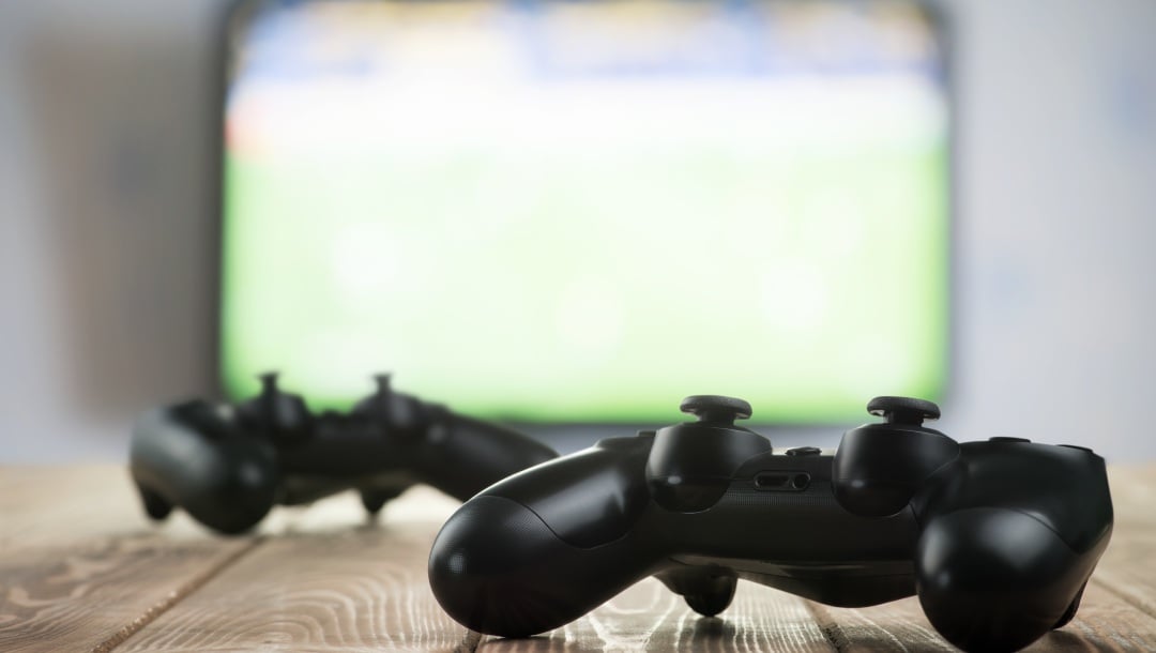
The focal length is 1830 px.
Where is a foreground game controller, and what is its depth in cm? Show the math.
Position in the image: (785, 526)
Opposite edges: (438, 535), (1109, 517)
Size in the image = √((1109 − 438)² + (535 − 517)²) = 671 px
Physical size ≈ 15.5 cm
Depth = focal length × physical size ÷ size in the image = 1830 × 15.5 ÷ 671 = 42.3 cm
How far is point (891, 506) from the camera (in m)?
0.411
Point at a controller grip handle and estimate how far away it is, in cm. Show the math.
Position in the image: (523, 571)
Opposite edges: (429, 562), (649, 574)
Size in the image = √((649 − 429)² + (574 − 562)²) = 220 px
Physical size ≈ 5.1 cm
Depth = focal length × physical size ÷ size in the image = 1830 × 5.1 ÷ 220 = 42.4 cm
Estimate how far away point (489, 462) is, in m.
0.639
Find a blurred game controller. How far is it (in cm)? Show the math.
Position in the image: (314, 453)
Opposite edges: (130, 464), (557, 453)
Size in the image = √((557 − 130)² + (464 − 453)²) = 427 px
Physical size ≈ 15.4 cm
Depth = focal length × physical size ÷ size in the image = 1830 × 15.4 ÷ 427 = 66.0 cm
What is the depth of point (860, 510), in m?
0.413
